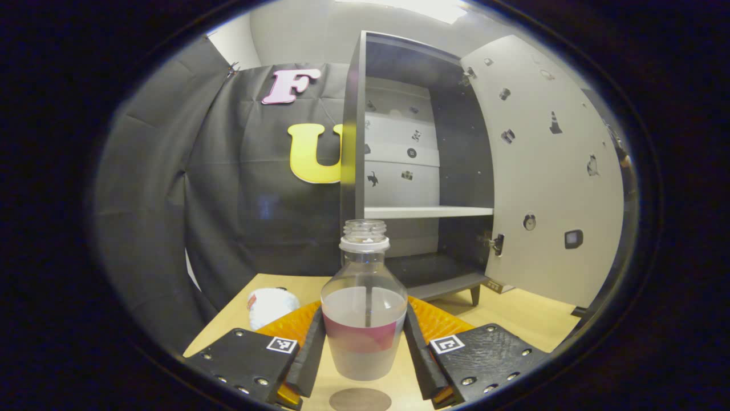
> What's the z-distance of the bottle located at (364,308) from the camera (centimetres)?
It's about 9.6 cm away.
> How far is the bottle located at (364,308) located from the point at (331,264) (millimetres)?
Best guess: 729 mm.
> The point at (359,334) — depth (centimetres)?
Estimated at 9.2 cm.
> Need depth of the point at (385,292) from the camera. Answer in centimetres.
I'd say 10.3 cm.
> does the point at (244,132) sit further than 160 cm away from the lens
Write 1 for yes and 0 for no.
0
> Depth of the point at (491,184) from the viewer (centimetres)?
Roughly 40.0 cm.
